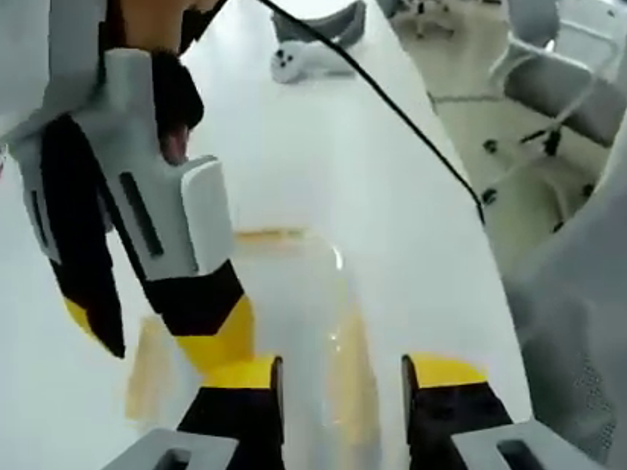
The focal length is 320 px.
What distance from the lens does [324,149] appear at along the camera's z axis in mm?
341

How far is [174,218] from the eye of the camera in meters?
0.08

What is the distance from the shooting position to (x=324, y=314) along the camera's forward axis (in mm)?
230

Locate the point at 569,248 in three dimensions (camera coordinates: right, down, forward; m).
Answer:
(0.169, 0.013, 0.165)

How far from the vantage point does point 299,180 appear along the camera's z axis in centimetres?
31.9

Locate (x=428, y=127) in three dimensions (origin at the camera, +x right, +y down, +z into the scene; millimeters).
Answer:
(131, -124, 341)

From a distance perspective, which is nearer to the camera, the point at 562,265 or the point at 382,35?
the point at 562,265

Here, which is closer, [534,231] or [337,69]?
[337,69]

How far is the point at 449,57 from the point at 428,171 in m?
2.27

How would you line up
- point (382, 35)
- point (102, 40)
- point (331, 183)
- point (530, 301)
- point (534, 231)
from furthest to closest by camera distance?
point (534, 231), point (382, 35), point (331, 183), point (530, 301), point (102, 40)

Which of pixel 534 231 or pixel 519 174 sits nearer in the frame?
pixel 534 231

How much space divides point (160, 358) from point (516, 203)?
53.02 inches

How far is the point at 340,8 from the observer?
72.4 cm

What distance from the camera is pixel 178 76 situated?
0.08 metres

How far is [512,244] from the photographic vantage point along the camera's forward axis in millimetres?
1050

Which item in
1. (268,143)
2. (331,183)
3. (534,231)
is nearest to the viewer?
(331,183)

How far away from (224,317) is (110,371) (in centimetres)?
21.0

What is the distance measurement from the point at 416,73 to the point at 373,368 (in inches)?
16.46

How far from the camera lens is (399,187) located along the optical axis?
292 mm

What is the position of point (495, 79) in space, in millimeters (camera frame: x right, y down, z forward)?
(618, -525, 886)

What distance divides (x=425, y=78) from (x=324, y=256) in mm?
1965

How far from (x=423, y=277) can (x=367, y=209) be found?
82mm

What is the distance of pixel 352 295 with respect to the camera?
9.27 inches
